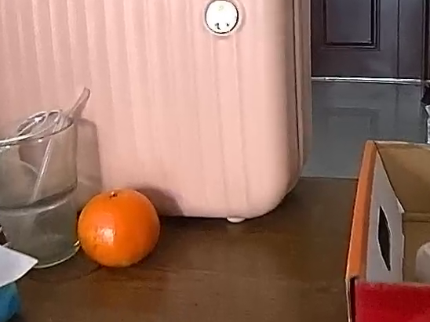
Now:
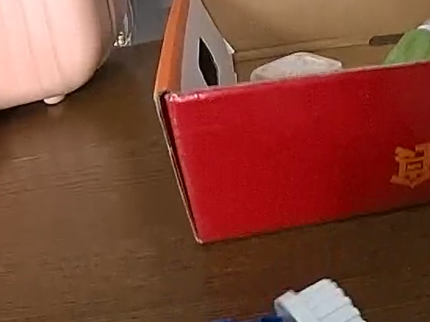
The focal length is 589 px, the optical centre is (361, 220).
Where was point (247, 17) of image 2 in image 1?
[421, 184]
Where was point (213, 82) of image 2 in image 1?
[387, 254]
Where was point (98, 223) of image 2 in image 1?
out of view
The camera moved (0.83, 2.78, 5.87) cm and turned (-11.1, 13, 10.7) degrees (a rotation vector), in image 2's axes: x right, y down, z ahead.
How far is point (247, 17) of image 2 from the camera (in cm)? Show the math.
In image 1: (421, 184)
Lens distortion: too large to triangulate
Estimated depth ≈ 41.1 cm
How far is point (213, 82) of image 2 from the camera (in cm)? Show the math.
In image 1: (387, 254)
Lens distortion: too large to triangulate
Estimated depth ≈ 31.3 cm
